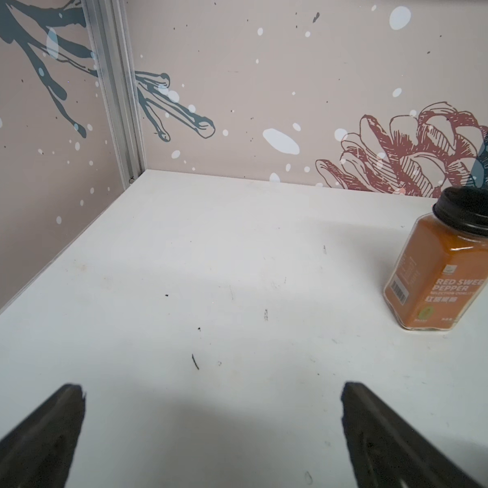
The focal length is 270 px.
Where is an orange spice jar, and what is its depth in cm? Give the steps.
Pixel: (452, 256)
Edges: (417, 329), (484, 189)
Span in the image = √((484 − 417)² + (329 − 189)²) = 155 px
Physical span ≈ 11.1 cm
Depth = focal length × physical span / span in the image = 270 × 11.1 / 155 = 19.3 cm
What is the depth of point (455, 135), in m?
0.399
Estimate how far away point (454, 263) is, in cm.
18.7
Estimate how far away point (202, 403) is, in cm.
19.3
